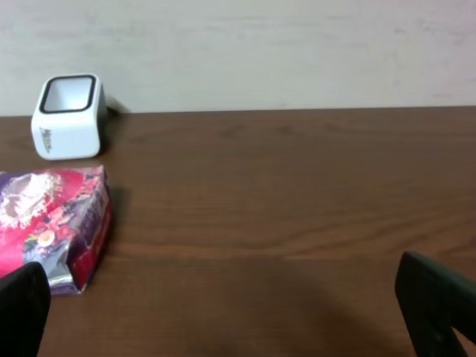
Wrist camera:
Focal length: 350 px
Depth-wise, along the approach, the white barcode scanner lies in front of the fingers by 38.1 centimeters.
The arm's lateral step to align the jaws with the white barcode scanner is 19.8 centimeters to the left.
